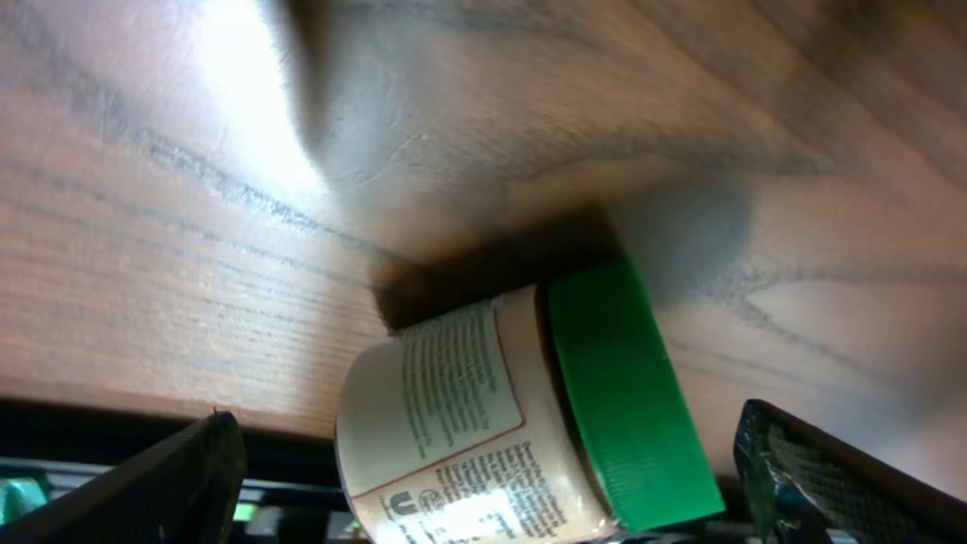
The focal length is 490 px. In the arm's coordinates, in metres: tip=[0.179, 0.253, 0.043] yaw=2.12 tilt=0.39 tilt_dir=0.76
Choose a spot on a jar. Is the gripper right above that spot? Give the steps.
Jar: at (519, 438)
Going straight down, the gripper lands at: (461, 244)
Offset right in the picture ~ 0.010 m
Offset up in the picture ~ -0.014 m
Picture right, in the arm's axes = (cos(yaw), sin(yaw)) = (cos(2.12), sin(2.12)) = (-0.522, 0.853)
Picture up, in the arm's axes = (-sin(yaw), cos(yaw)) = (-0.853, -0.522)
Move = offset right * picture right + offset up * picture up = 0.010 * (-0.522, 0.853) + (-0.014) * (-0.853, -0.522) = (0.007, 0.016) m
Goal = tip + move = (0.179, 0.253) + (0.007, 0.016) = (0.186, 0.269) m
Length of the move = sqrt(0.007**2 + 0.016**2) = 0.017 m
Lined up (within 0.02 m)? 0.017 < 0.02, so yes
